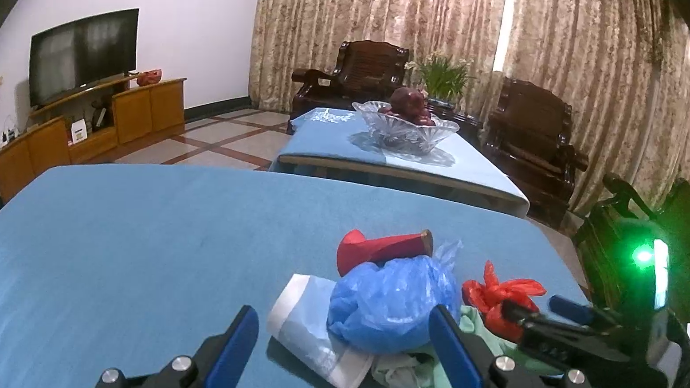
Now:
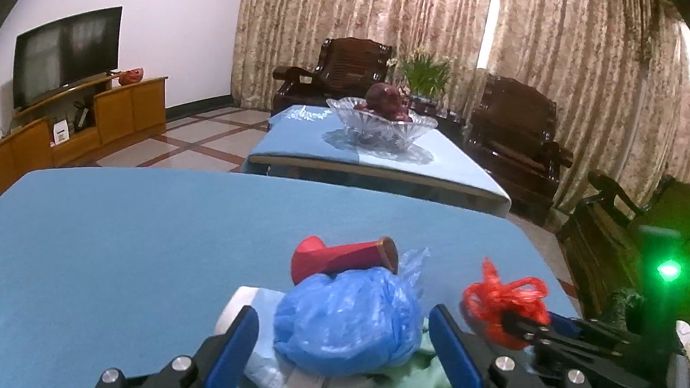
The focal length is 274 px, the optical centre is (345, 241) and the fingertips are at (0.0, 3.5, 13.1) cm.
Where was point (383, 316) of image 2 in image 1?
[433, 295]
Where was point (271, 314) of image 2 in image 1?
[325, 298]
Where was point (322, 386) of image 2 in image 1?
[372, 364]
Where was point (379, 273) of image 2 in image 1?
[424, 261]
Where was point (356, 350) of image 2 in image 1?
[412, 324]
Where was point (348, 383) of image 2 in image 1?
[395, 361]
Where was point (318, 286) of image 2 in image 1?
[370, 272]
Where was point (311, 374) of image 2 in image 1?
[362, 353]
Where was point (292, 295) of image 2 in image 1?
[347, 278]
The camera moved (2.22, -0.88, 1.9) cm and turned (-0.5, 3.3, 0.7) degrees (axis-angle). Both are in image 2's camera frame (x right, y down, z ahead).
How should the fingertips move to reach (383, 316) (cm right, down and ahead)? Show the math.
Same point in image 1: (433, 295)
Lens distortion: too large to triangulate
Depth ≈ 13.8 cm
Right of the camera = (x - centre x) × depth / focal length = (383 - 345) × 13.8 / 274 = 1.9 cm
Down from the camera = (y - centre y) × depth / focal length = (316 - 241) × 13.8 / 274 = 3.8 cm
From the fingertips = (right, down, depth) - fingertips = (1.9, 3.8, 13.8) - (0.0, 3.5, 13.1) = (1.9, 0.3, 0.7) cm
Would the fingertips close on that exact spot? maybe
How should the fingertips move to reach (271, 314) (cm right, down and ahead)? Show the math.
Same point in image 1: (325, 298)
Lens distortion: too large to triangulate
Depth ≈ 17.4 cm
Right of the camera ≈ -5.0 cm
Down from the camera ≈ 4.9 cm
From the fingertips = (right, down, depth) - fingertips = (-5.0, 4.9, 17.4) - (0.0, 3.5, 13.1) = (-5.0, 1.4, 4.3) cm
Would the fingertips close on that exact spot? no
